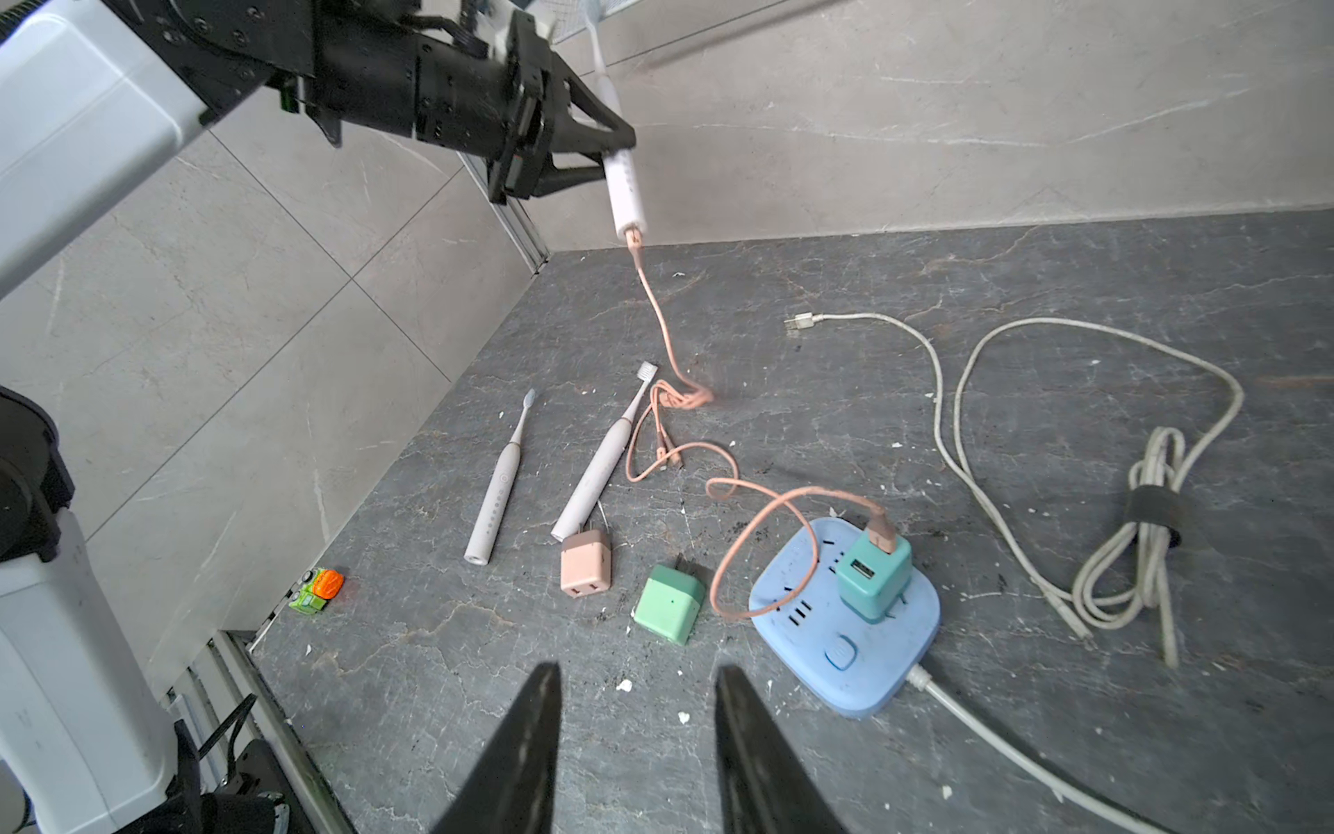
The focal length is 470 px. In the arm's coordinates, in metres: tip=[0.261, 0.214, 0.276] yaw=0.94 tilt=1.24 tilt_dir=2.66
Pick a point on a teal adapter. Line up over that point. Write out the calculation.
Teal adapter: at (873, 575)
Going straight down, the gripper lands at: (817, 815)
Error right in the image ≈ 0.061 m
Error up in the image ≈ 0.091 m
Image right, in the arm's axes = (cos(yaw), sin(yaw)) = (cos(0.94), sin(0.94)) = (0.590, 0.808)
Image up, in the arm's axes = (-sin(yaw), cos(yaw)) = (-0.808, 0.590)
Move = error right × image right + error up × image up = 0.061 × (0.590, 0.808) + 0.091 × (-0.808, 0.590) = (-0.038, 0.103) m
New position = tip + move = (0.261, 0.214) + (-0.038, 0.103) = (0.223, 0.317) m
Distance to move = √((-0.038)² + 0.103²) = 0.110 m
Lined up already (within 0.02 m)? 0.110 ≥ 0.02, so no
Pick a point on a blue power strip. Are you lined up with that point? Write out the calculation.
Blue power strip: at (850, 658)
Going straight down, the gripper lands at: (817, 815)
Error right in the image ≈ 0.039 m
Error up in the image ≈ 0.066 m
Image right, in the arm's axes = (cos(yaw), sin(yaw)) = (cos(0.94), sin(0.94)) = (0.590, 0.808)
Image up, in the arm's axes = (-sin(yaw), cos(yaw)) = (-0.808, 0.590)
Move = error right × image right + error up × image up = 0.039 × (0.590, 0.808) + 0.066 × (-0.808, 0.590) = (-0.030, 0.070) m
New position = tip + move = (0.261, 0.214) + (-0.030, 0.070) = (0.231, 0.284) m
Distance to move = √((-0.030)² + 0.070²) = 0.076 m
Lined up (within 0.02 m)? 0.076 ≥ 0.02, so no
